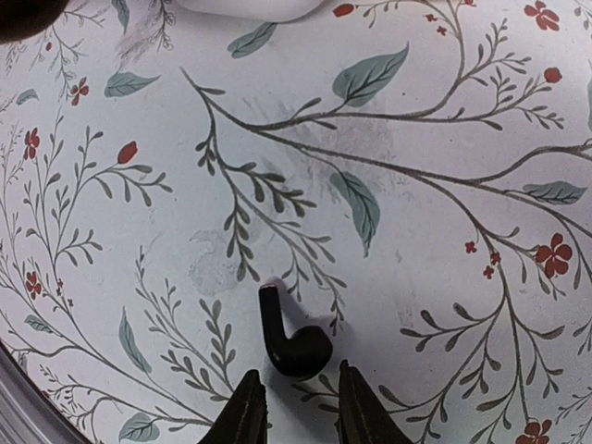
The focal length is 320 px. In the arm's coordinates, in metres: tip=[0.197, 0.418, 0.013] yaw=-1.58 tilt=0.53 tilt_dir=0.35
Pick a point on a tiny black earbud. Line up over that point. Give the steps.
Tiny black earbud: at (299, 356)
Spot straight below the gripper: (302, 380)
Error right in the image ~ -0.001 m
Error up in the image ~ 0.010 m
Image right, in the arm's axes = (cos(yaw), sin(yaw)) = (cos(-1.58), sin(-1.58)) = (-0.009, -1.000)
Image up, in the arm's axes = (-sin(yaw), cos(yaw)) = (1.000, -0.009)
Move = error right * image right + error up * image up = -0.001 * (-0.009, -1.000) + 0.010 * (1.000, -0.009) = (0.010, 0.001) m
Goal = tip + move = (0.197, 0.418) + (0.010, 0.001) = (0.207, 0.419) m
Distance to move = sqrt(0.010**2 + 0.001**2) = 0.010 m
Lined up before moving (within 0.02 m)? 0.010 < 0.02, so yes
